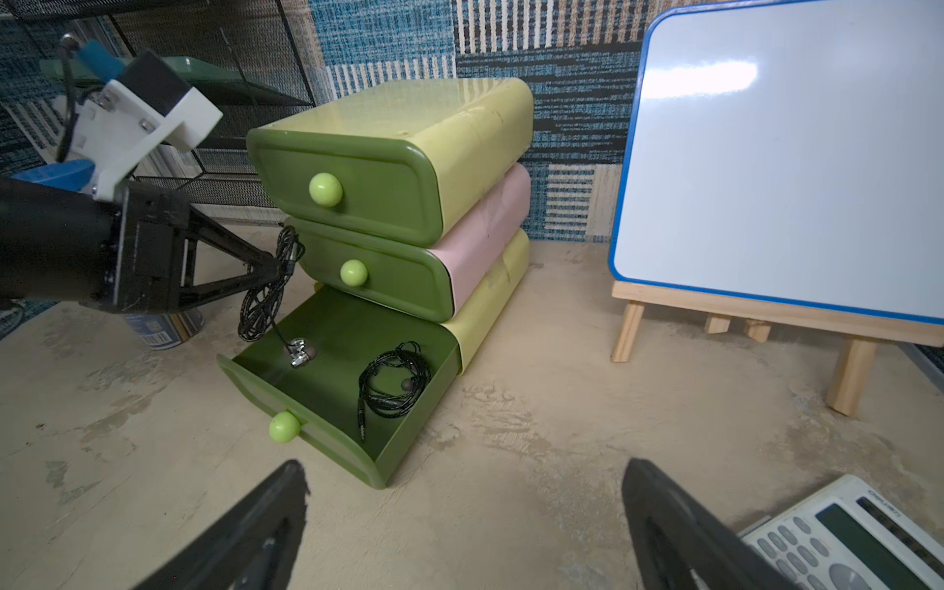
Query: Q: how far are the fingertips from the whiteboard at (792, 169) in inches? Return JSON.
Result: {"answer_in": 13.2}
